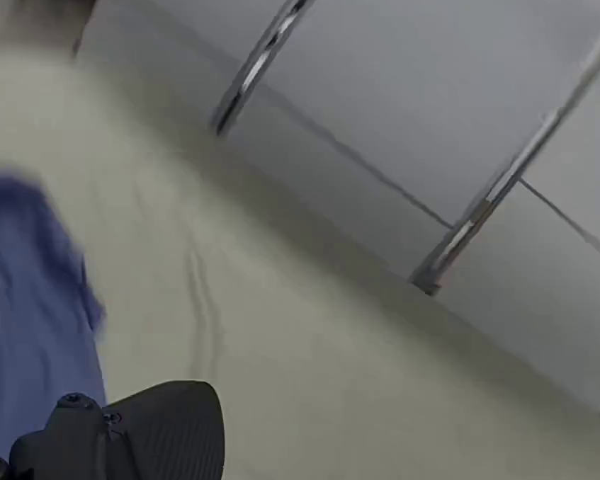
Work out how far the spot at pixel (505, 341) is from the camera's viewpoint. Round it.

The camera's distance to the spot at pixel (505, 341) comes out to 1.5 m.

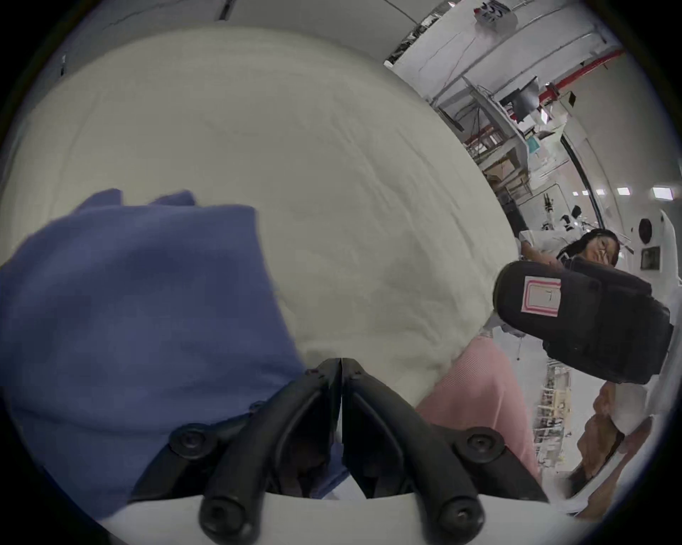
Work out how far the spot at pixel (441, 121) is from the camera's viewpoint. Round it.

The camera's distance to the spot at pixel (441, 121) comes out to 0.5 m.

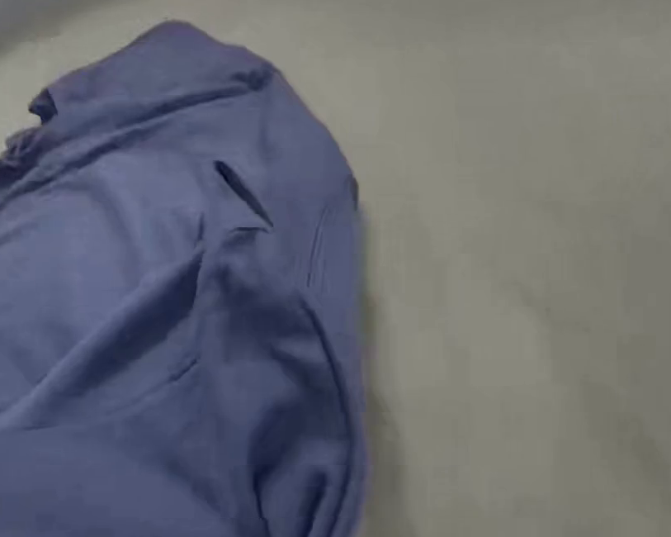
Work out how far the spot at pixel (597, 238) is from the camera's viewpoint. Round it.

The camera's distance to the spot at pixel (597, 238) comes out to 0.2 m.

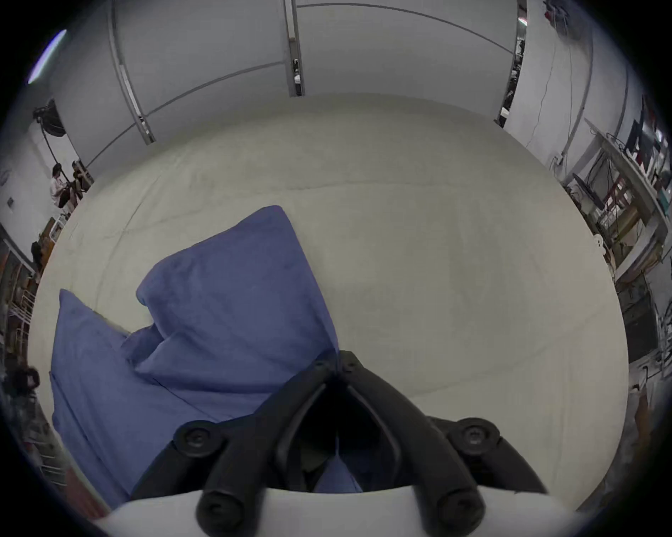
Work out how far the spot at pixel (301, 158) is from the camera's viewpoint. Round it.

The camera's distance to the spot at pixel (301, 158) comes out to 0.3 m.

